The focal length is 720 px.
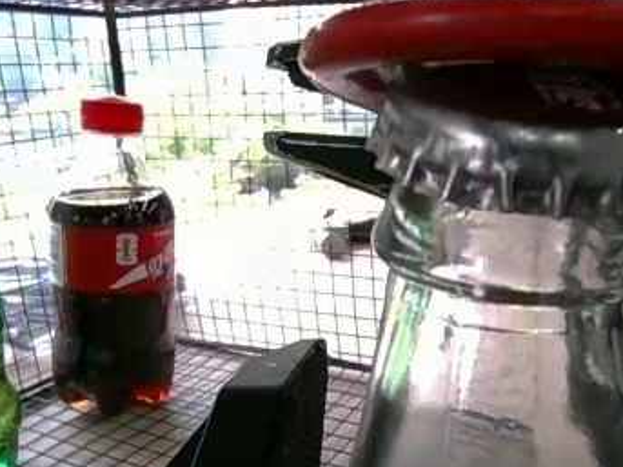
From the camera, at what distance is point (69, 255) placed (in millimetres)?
376

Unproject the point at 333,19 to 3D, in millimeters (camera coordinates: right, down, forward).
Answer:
(2, -19, 66)

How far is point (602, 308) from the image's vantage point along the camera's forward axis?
69 mm

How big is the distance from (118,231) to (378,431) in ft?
1.034

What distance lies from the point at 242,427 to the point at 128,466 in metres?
0.298

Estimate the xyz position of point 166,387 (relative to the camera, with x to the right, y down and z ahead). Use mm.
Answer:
(-81, 88, 413)

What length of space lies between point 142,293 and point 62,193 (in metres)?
0.062

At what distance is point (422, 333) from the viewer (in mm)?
75

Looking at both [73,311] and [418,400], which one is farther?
[73,311]

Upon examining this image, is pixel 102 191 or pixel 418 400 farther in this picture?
pixel 102 191

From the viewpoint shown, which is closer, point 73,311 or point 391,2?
point 391,2

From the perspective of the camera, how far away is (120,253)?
14.71 inches

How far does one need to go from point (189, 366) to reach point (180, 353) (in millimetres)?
21

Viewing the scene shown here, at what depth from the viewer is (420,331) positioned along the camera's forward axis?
0.075 meters

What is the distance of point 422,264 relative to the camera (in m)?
0.075

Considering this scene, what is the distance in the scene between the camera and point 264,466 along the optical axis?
0.228 ft

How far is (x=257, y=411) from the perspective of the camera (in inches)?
3.00
